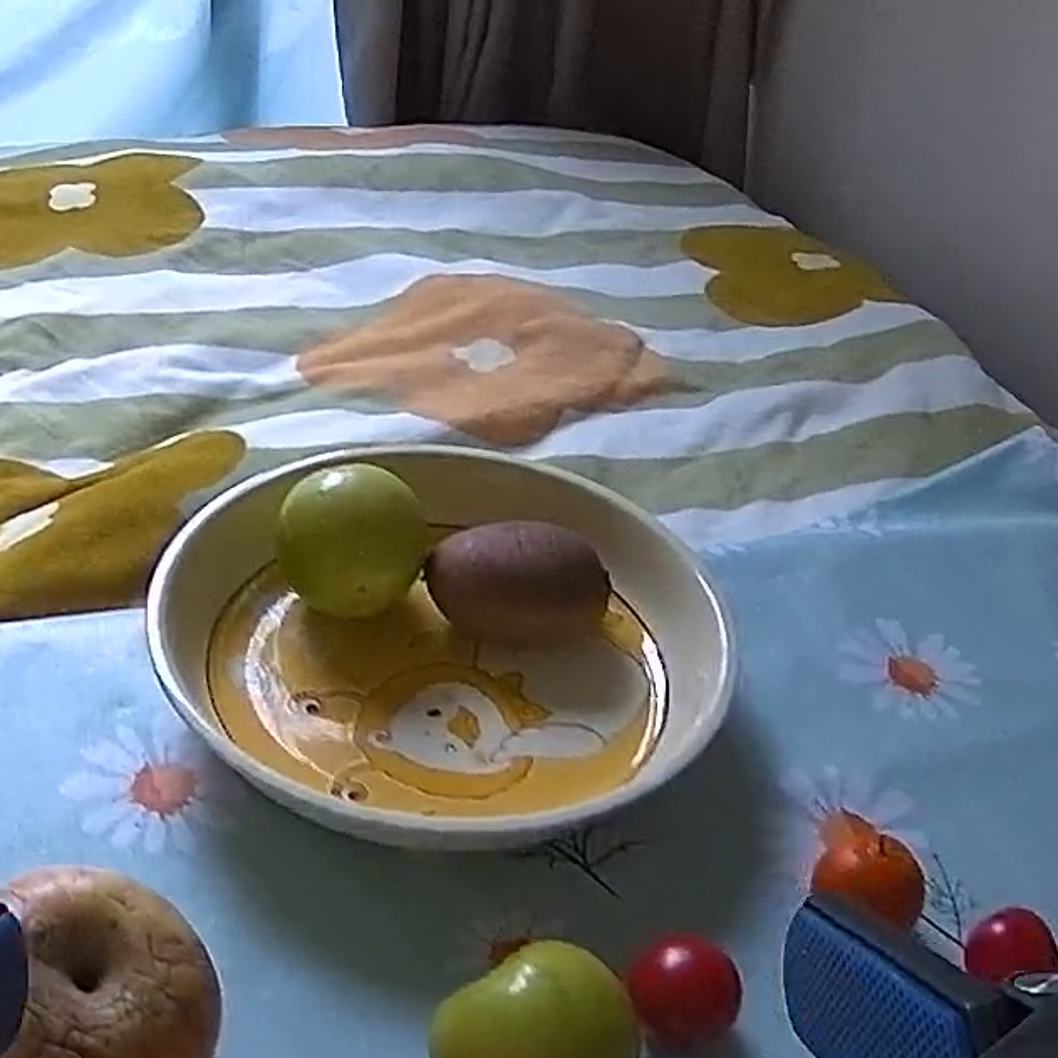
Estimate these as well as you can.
From the image, the width of the kiwi is estimated at 45 millimetres.
Measured from the camera, the green apple seen at [530, 1047] is 294 millimetres away.
At full length, the kiwi measures close to 67 millimetres.
The estimated distance from the kiwi seen at [530, 584] to the green apple seen at [530, 1047] is 191 millimetres.
